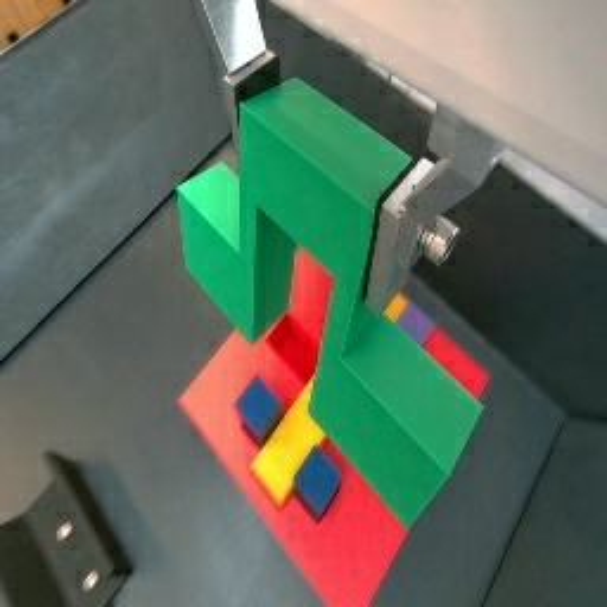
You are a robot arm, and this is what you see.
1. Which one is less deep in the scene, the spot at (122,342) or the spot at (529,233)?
The spot at (529,233).
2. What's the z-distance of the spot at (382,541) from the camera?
33.2cm.
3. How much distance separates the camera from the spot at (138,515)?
39.7cm.
